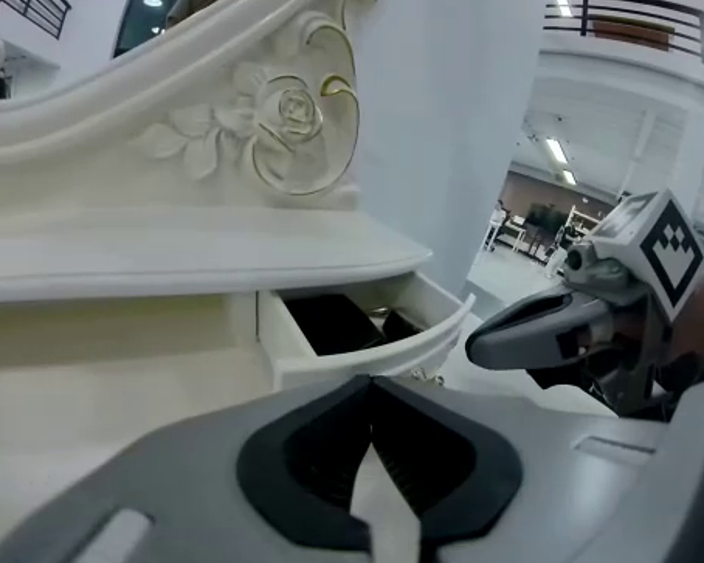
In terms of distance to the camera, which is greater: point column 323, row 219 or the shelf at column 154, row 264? Point column 323, row 219.
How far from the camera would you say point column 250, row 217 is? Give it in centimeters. Around 19.8 cm.
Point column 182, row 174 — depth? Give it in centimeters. Around 17.2 cm.
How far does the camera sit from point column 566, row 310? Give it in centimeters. Around 12.3 cm.
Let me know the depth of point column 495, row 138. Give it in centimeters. Around 44.0 cm.
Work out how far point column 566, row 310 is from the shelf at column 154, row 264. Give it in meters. Around 0.251 m.
